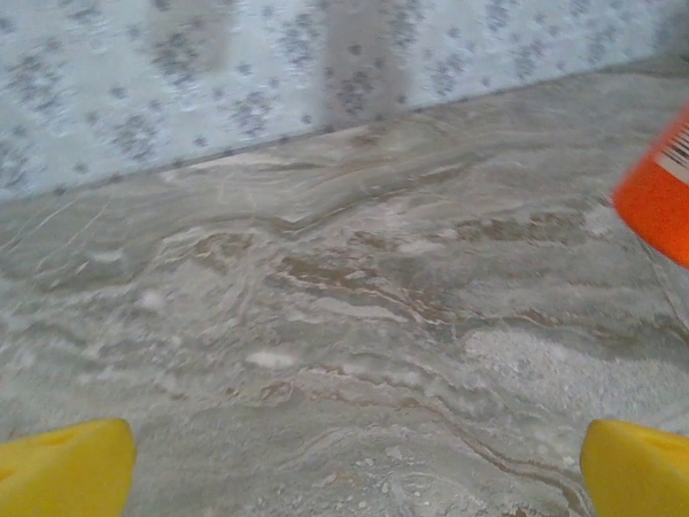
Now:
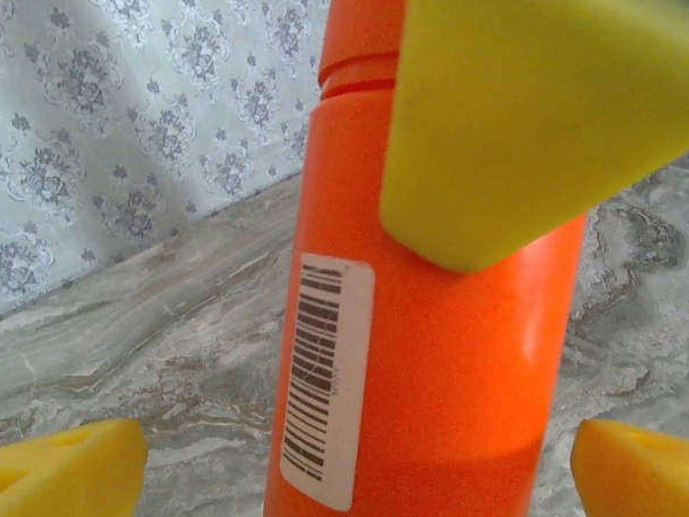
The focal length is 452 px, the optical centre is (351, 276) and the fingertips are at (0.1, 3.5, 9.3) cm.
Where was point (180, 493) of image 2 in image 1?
[350, 339]
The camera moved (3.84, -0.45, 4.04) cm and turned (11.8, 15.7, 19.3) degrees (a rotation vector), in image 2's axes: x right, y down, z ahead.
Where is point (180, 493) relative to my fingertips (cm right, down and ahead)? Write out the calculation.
In image 1: (350, 339)
Lens distortion: small
Corrected for the turn = (350, 339) rotated by (-11.8, -15.7, -19.3) degrees = (261, 459)
Shift in x = 261 − 180 = 81 px
Pixels from centre = 261 − 351 = -90 px
Depth = (focal length × move right − pixels from centre × move ahead) / shift = (452 × 3.84 − (-90) × 4.04) / 81 = (1735.68 − (-363.6)) / 81 = 2099.28 / 81 = 25.9 cm
Right of the camera ≈ -9.9 cm
Down from the camera ≈ 12.6 cm
Offset = (right, down, depth) − fingertips = (-9.9, 12.6, 25.9) − (0.1, 3.5, 9.3) = (-10.0, 9.1, 16.6) cm
Between the fingers? no
